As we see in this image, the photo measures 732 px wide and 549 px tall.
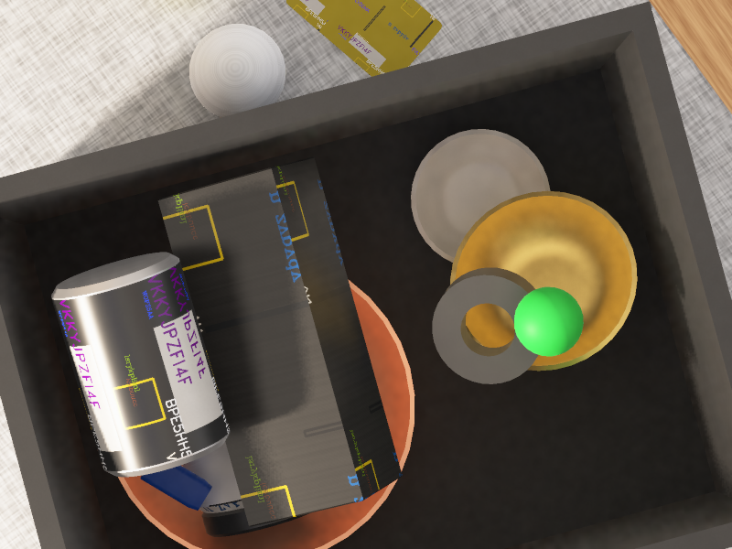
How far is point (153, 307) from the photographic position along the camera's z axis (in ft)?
4.958

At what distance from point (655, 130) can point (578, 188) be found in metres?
0.199

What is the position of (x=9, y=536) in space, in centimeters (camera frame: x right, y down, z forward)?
(-22.3, 16.4, 173.3)

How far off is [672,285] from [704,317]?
0.110 meters

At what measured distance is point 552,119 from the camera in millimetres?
1736

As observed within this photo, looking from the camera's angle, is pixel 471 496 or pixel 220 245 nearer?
pixel 220 245

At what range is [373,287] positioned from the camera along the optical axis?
1.734 meters

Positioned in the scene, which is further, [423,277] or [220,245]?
[423,277]

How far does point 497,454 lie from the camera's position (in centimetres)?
173.1

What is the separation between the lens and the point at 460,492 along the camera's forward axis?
173.1cm

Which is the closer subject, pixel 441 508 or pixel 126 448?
pixel 126 448

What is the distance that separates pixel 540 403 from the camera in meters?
1.732

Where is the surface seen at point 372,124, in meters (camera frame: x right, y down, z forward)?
(0.004, -0.091, 1.691)

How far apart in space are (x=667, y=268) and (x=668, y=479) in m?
0.147

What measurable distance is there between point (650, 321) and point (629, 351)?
23 millimetres

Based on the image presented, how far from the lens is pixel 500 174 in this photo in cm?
173.1

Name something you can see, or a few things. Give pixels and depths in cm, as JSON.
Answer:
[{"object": "ball", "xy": [236, 69], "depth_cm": 168.0}]

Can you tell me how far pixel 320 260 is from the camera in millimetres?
1579
